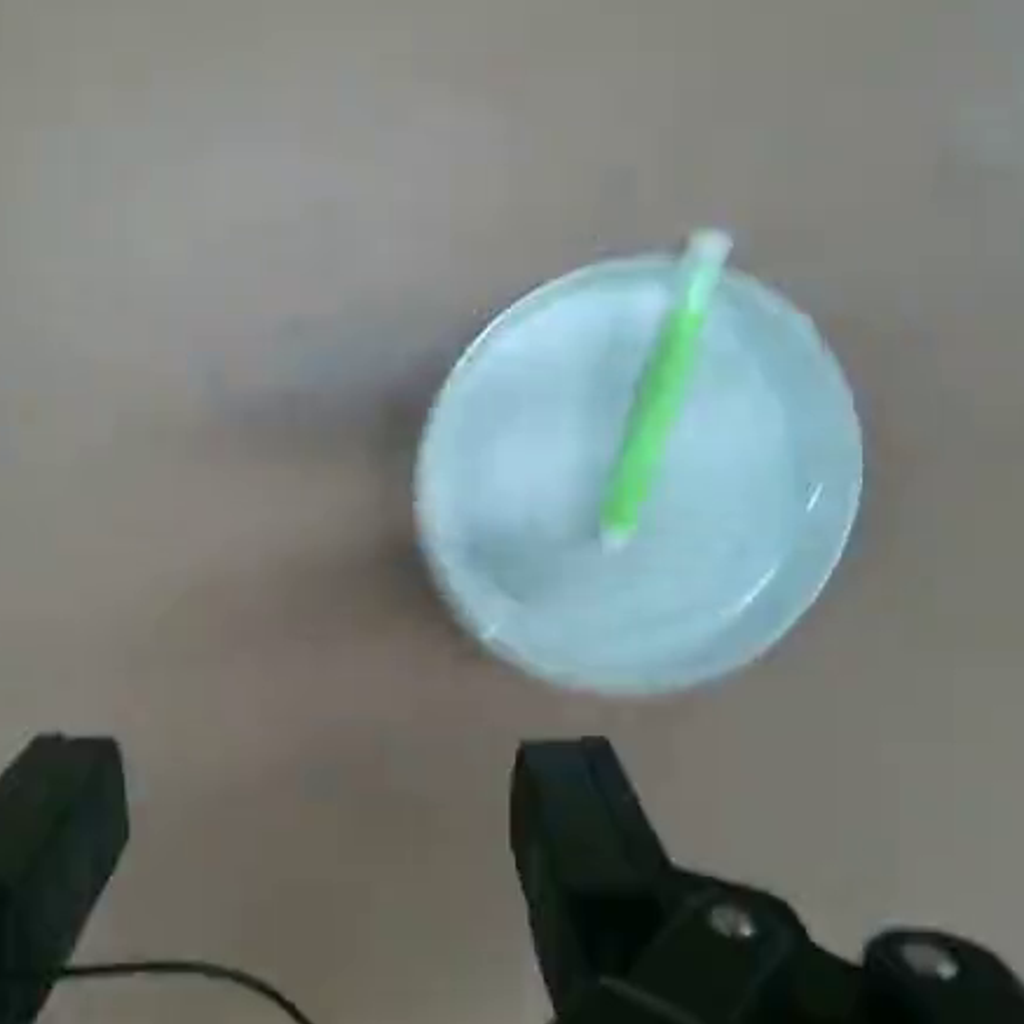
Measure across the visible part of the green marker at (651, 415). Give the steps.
True span ≈ 13.7 cm
Opposite edges: (608, 545), (714, 230)
Span in pixels = √((714 − 608)² + (545 − 230)²) = 332 px
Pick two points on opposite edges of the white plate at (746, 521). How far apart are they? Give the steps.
True span ≈ 18.5 cm
Opposite edges: (428, 427), (852, 526)
Span in pixels = √((852 − 428)² + (526 − 427)²) = 435 px
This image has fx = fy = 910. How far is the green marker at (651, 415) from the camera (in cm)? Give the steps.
Distance = focal length × true span / span in pixels = 910 × 13.7 / 332 = 37.6 cm
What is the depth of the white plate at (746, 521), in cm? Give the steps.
Distance = focal length × true span / span in pixels = 910 × 18.5 / 435 = 38.7 cm
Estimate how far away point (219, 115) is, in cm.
37.1
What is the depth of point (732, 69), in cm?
36.7
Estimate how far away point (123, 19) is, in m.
0.364
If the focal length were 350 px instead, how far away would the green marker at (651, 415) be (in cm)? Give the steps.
Distance = focal length × true span / span in pixels = 350 × 13.7 / 332 = 14.4 cm
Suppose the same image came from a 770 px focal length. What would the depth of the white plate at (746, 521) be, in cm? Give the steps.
Distance = focal length × true span / span in pixels = 770 × 18.5 / 435 = 32.7 cm
